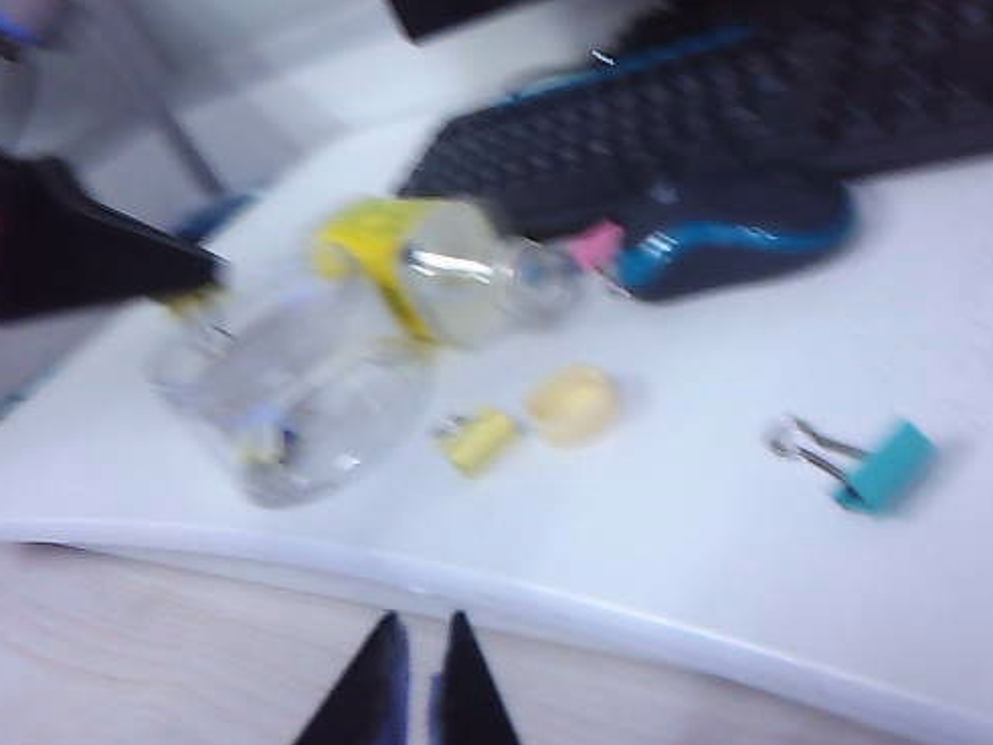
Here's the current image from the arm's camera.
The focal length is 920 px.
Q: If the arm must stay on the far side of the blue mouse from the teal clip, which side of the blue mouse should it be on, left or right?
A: left
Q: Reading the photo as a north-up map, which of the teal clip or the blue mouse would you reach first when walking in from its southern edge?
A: the teal clip
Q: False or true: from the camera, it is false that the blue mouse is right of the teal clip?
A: true
